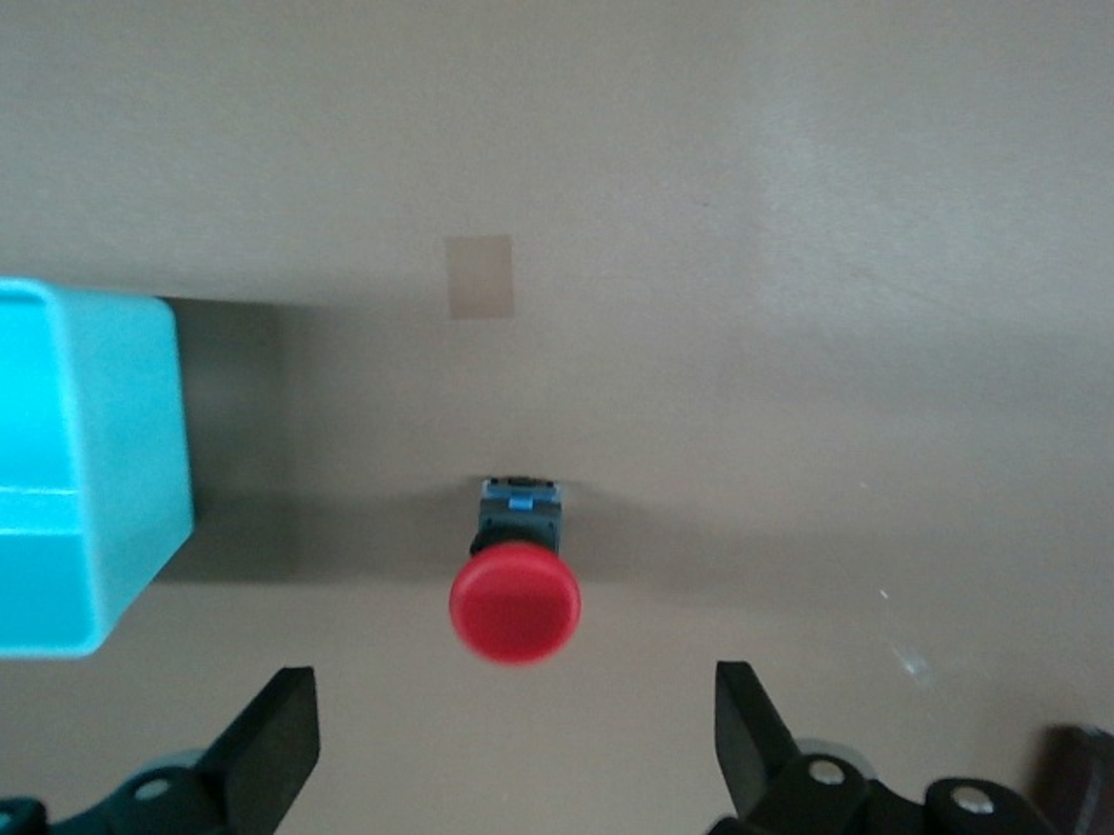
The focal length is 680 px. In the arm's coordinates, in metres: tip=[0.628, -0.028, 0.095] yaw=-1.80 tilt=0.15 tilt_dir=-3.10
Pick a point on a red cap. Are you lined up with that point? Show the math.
Red cap: pixel (516, 595)
Going straight down, the gripper lands at: (522, 612)
Gap right in the picture ≈ -0.002 m
Gap up in the picture ≈ 0.005 m
Picture right, in the arm's axes = (cos(yaw), sin(yaw)) = (cos(-1.80), sin(-1.80)) = (-0.227, -0.974)
Picture up, in the arm's axes = (-sin(yaw), cos(yaw)) = (0.974, -0.227)
Move = gap right · picture right + gap up · picture up = -0.002 · (-0.227, -0.974) + 0.005 · (0.974, -0.227) = (0.005, 0.001) m
New position = tip + move = (0.628, -0.028) + (0.005, 0.001) = (0.633, -0.027) m
Distance to move = √(0.005² + 0.001²) = 0.005 m
Lined up (within 0.02 m)? 0.005 < 0.02, so yes
